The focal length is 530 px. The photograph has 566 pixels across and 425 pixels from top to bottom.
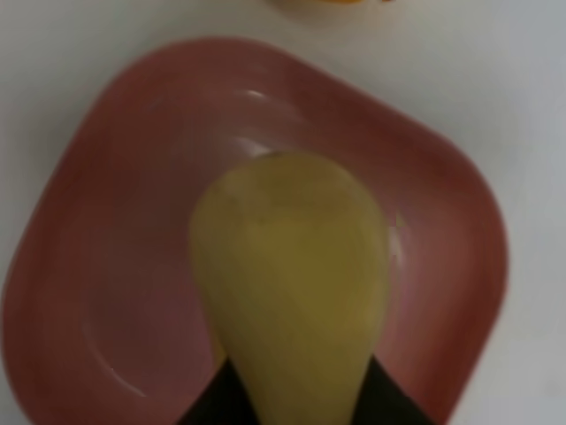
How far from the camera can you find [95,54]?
0.688 ft

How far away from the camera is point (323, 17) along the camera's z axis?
0.699 feet

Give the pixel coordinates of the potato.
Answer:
[287, 266]

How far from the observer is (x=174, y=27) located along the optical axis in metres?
0.212

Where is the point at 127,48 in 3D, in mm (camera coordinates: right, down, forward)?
(-60, -66, 210)

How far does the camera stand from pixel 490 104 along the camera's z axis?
0.684 feet

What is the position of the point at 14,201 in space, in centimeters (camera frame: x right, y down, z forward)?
(-10.3, -0.6, 20.8)

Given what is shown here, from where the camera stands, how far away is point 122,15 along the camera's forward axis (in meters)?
0.212

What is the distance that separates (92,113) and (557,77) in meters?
0.180

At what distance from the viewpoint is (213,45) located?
8.38 inches

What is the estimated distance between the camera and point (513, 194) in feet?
0.686

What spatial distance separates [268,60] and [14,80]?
0.323ft

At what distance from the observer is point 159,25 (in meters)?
0.212

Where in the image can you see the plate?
[97,151]

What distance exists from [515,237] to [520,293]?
0.070ft

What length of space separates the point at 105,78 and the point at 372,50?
105 mm
